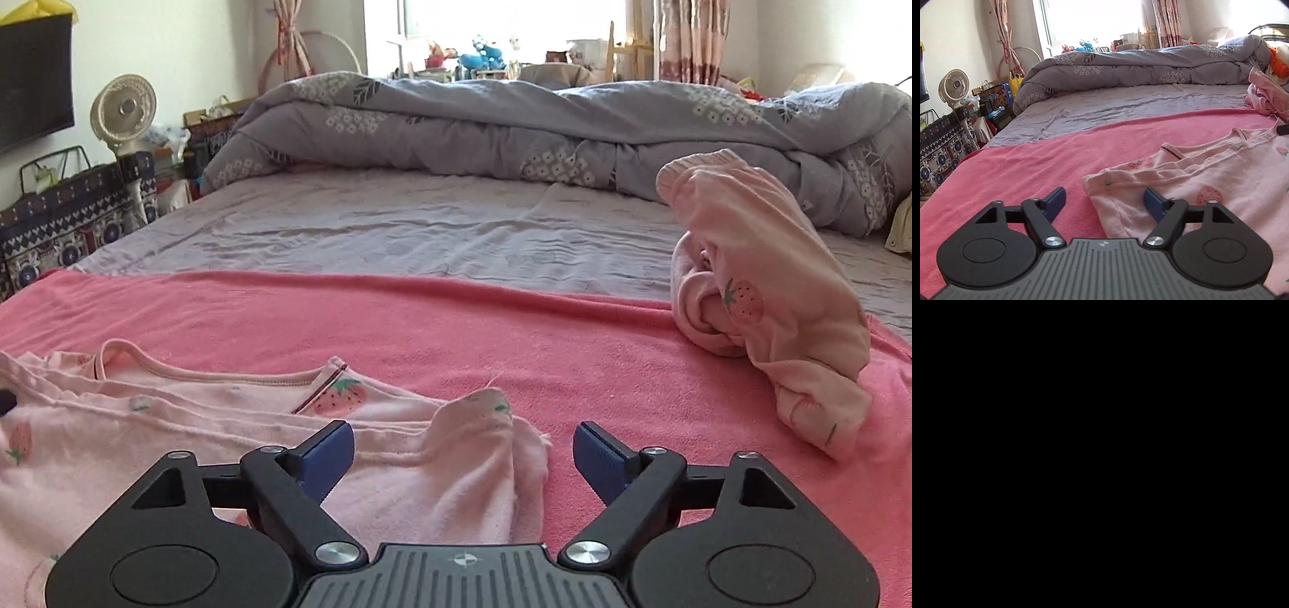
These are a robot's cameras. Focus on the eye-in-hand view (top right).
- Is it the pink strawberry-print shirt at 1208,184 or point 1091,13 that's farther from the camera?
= point 1091,13
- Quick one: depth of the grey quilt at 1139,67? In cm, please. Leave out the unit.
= 80.9
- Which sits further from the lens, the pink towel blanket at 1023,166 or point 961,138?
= point 961,138
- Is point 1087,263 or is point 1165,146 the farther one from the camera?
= point 1165,146
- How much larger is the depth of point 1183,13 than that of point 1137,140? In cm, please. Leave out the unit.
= 142.7
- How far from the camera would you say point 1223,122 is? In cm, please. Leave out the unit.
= 33.9
